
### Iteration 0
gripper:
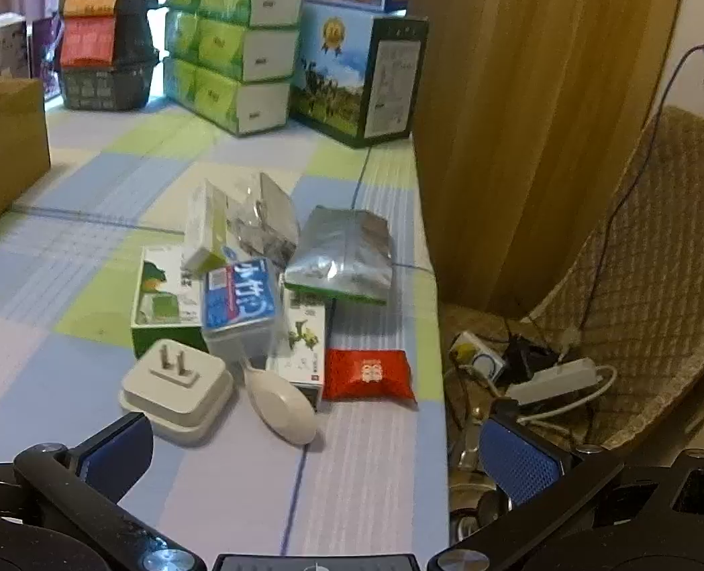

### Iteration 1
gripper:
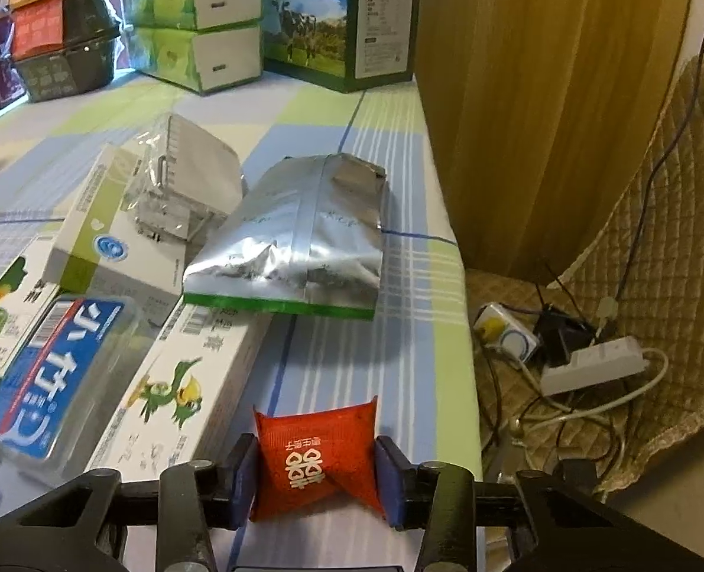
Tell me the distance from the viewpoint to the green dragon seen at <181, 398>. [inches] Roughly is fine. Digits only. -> 6
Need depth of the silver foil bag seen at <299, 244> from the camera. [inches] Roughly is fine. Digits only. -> 7
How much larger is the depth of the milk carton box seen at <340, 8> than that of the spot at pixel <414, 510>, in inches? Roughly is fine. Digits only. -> 13
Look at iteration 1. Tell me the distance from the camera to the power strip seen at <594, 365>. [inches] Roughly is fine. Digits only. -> 20
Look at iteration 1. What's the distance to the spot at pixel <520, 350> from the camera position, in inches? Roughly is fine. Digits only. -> 24
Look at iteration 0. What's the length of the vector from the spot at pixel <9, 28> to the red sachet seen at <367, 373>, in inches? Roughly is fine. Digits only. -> 31
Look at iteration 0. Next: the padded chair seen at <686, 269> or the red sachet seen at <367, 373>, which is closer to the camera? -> red sachet
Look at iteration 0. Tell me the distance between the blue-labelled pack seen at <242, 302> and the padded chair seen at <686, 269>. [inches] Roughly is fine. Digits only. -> 24
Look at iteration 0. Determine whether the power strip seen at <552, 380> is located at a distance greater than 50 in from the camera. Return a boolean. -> false
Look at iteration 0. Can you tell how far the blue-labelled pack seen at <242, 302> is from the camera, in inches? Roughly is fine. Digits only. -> 13
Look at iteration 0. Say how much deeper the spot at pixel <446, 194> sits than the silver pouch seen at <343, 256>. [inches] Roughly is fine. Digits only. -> 22
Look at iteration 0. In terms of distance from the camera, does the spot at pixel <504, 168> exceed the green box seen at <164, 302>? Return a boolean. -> true
